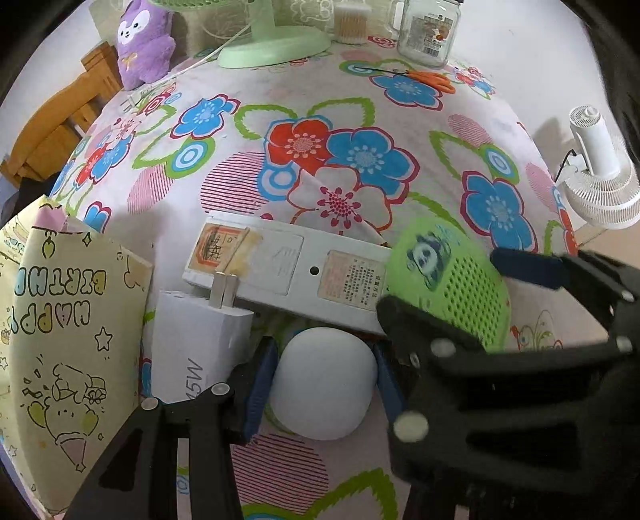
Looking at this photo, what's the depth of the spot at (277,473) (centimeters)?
around 10.5 cm
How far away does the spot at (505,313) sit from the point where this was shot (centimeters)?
around 11.8 cm
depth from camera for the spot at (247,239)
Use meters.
around 0.123 m
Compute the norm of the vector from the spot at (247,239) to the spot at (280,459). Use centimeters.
around 12.2 cm
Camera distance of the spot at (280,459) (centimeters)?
around 10.8 cm
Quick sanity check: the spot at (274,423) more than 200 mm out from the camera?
nope
